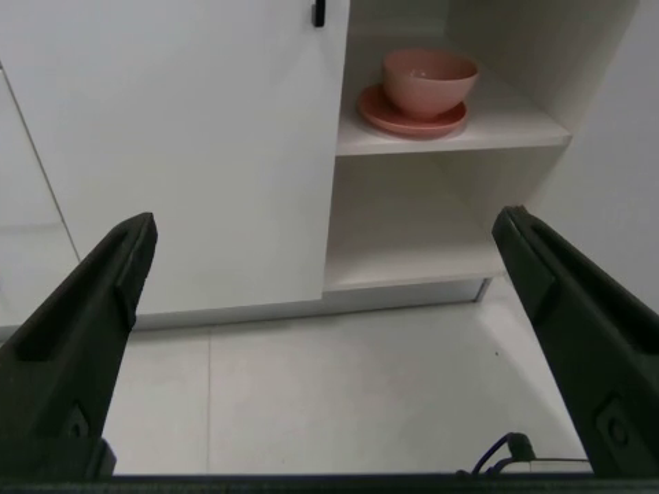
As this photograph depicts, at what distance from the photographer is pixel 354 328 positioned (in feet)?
2.950

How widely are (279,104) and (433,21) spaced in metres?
0.653

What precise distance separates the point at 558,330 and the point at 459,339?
0.841 metres

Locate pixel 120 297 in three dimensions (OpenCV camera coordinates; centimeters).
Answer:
(-4.8, 1.2, 10.0)

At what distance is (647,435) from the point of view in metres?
0.077

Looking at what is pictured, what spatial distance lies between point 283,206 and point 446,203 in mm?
473

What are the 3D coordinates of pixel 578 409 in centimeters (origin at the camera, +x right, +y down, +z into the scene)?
(5.2, 3.4, 9.7)

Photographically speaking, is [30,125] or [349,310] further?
[349,310]

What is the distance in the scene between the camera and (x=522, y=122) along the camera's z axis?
739mm

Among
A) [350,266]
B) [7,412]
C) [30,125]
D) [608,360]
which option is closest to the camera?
[7,412]

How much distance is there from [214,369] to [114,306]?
756 millimetres

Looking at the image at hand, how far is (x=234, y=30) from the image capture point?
1.647ft

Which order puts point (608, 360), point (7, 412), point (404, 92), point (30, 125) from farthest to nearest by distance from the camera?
point (404, 92) > point (30, 125) > point (608, 360) > point (7, 412)

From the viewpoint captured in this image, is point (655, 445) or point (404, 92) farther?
point (404, 92)

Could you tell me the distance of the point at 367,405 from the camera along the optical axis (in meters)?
0.786

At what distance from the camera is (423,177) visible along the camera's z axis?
1.058 metres

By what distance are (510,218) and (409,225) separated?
0.837 metres

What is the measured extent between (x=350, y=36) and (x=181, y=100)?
578 mm

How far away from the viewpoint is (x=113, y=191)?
597mm

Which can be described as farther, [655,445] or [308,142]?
[308,142]

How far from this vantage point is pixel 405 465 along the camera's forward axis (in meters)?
0.711

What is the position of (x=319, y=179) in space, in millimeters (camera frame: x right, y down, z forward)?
(-16, -97, 647)

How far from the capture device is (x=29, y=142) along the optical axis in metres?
0.535
